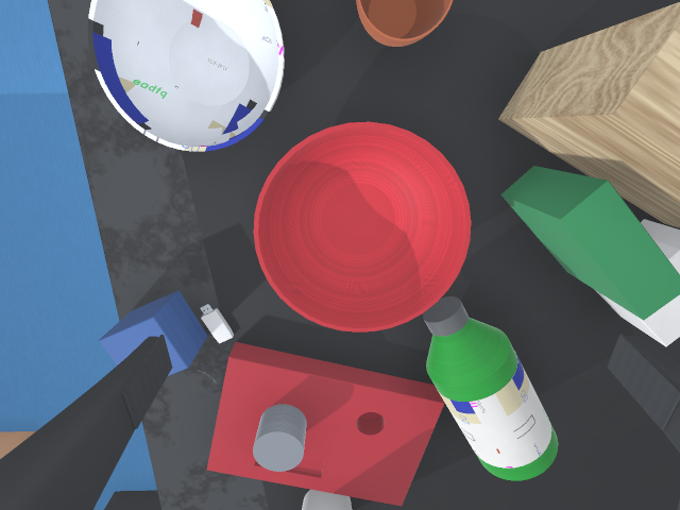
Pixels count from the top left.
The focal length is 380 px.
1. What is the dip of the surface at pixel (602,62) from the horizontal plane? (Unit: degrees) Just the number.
90
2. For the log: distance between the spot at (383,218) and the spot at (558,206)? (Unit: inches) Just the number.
4.6
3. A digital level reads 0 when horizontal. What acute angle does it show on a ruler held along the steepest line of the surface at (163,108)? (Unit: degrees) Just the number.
48
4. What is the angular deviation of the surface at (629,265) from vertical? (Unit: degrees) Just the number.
90
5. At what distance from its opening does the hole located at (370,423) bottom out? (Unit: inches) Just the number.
0.7
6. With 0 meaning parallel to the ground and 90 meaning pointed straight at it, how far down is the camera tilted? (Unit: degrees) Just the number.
71
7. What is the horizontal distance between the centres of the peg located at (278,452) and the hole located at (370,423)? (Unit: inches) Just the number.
2.9
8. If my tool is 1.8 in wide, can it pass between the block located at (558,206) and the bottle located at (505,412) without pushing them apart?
Yes
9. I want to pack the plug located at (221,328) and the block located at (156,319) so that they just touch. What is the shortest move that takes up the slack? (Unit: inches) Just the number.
0.2
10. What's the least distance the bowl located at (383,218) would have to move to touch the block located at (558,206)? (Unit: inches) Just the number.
1.5
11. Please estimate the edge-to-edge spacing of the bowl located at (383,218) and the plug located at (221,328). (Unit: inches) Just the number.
3.1
